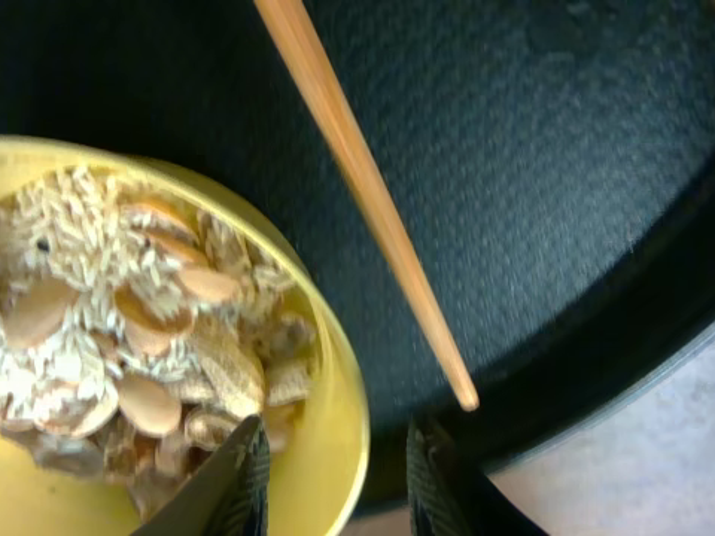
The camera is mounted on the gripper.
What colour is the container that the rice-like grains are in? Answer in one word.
Yellow
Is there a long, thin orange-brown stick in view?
Yes, there is a long, thin orange-brown stick.
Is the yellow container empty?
No, it has food bits in it.
Farther one, the beige-brown crumbly food scraps at <119, 328> or pixel <531, 416>?
pixel <531, 416>
